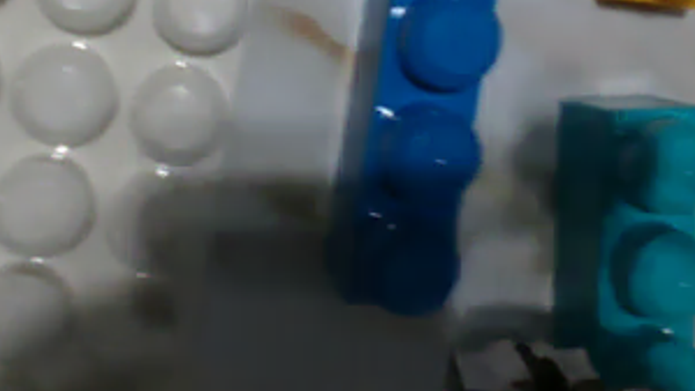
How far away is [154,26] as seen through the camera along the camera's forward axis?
0.955 feet

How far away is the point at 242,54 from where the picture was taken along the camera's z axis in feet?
0.983

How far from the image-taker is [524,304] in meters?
0.355

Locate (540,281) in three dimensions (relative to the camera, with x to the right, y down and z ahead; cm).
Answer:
(6.5, 2.9, 35.5)

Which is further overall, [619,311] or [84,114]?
[619,311]

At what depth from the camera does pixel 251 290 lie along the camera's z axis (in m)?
0.337

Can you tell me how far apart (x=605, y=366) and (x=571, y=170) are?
0.204 ft

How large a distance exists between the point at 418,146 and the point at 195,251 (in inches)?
2.83

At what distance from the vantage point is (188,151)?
29.0 cm

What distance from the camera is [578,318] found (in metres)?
0.335

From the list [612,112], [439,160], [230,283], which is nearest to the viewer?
[439,160]

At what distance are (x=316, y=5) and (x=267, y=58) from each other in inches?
0.89

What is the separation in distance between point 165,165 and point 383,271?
69 millimetres

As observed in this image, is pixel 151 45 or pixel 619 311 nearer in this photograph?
pixel 151 45

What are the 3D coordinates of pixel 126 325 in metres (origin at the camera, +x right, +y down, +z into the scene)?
(-0.063, 0.037, 0.301)

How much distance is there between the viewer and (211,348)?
0.338 meters

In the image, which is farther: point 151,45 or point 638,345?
point 638,345

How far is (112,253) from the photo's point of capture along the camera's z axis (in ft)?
0.970

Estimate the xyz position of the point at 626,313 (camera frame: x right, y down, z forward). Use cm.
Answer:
(8.3, 3.5, 31.6)

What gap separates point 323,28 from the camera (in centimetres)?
32.5

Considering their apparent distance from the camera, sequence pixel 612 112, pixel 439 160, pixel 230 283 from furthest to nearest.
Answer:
pixel 230 283 > pixel 612 112 > pixel 439 160

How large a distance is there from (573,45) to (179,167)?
13.6 centimetres
